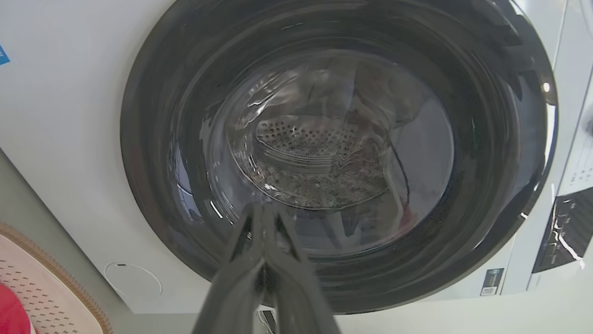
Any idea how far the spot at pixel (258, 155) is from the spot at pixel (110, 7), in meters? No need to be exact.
About 0.23 meters.
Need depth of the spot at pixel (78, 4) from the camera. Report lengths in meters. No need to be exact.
Depth: 0.30 meters.
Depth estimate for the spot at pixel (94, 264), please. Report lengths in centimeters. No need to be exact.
Estimated at 56 centimeters.
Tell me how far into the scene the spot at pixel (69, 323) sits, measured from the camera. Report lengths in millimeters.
Looks like 403 millimeters.
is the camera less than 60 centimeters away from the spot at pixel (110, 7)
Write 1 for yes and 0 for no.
1
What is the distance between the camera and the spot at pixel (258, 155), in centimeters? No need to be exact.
Approximately 43 centimeters.
